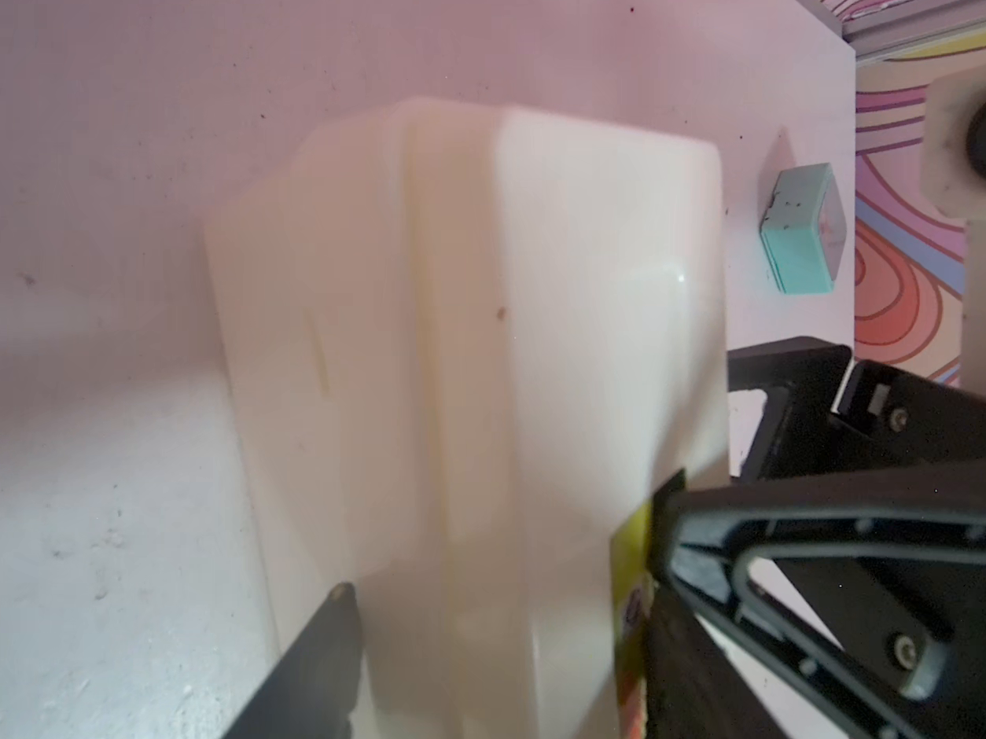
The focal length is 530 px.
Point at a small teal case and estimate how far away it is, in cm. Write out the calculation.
Position in the image: (798, 232)
Endpoints: (788, 169), (819, 294)
Span in pixels = √((819 − 788)² + (294 − 169)²) = 129 px
Physical span ≈ 8.0 cm
Distance from the camera = focal length × physical span / span in pixels = 530 × 8.0 / 129 = 32.9 cm
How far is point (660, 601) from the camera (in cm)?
8.8
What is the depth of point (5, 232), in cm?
10.2
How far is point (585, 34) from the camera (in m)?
0.218
